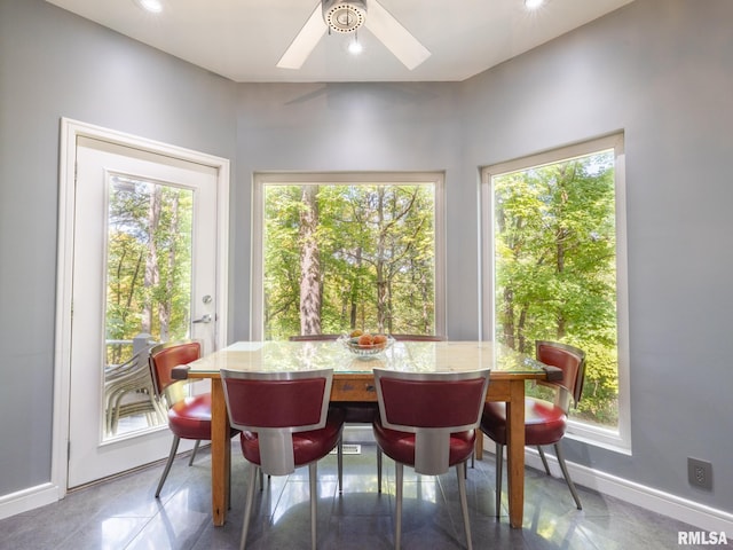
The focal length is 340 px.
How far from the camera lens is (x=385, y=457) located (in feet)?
8.20

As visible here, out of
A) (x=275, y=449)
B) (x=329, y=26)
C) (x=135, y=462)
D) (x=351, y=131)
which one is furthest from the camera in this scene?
(x=351, y=131)

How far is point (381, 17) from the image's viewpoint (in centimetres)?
164

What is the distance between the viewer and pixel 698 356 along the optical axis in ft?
5.89

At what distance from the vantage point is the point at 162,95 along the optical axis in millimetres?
2467

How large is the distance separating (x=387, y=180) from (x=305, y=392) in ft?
6.60

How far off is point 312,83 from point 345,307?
1912 millimetres

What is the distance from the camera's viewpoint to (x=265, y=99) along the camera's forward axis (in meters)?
2.87

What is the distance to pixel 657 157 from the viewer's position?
1926 mm

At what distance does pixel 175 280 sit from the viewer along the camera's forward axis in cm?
255

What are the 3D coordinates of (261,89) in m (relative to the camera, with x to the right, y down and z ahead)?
(-0.88, -1.55, 2.87)

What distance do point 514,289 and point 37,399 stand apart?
314cm

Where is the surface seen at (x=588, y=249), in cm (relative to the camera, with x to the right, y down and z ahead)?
(147, -17, 228)

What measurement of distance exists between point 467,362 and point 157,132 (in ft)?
8.45

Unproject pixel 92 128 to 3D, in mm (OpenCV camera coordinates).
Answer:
(-1716, -913, 2143)

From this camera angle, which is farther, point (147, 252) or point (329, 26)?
point (147, 252)

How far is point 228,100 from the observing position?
2.82 metres

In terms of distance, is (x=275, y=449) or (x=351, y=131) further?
(x=351, y=131)

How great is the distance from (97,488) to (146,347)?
2.81 feet

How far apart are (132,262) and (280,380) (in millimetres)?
1647

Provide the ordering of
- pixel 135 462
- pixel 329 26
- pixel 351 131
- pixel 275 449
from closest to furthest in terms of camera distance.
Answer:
pixel 275 449 → pixel 329 26 → pixel 135 462 → pixel 351 131

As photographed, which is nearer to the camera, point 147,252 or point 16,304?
point 16,304

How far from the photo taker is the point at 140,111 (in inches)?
92.6
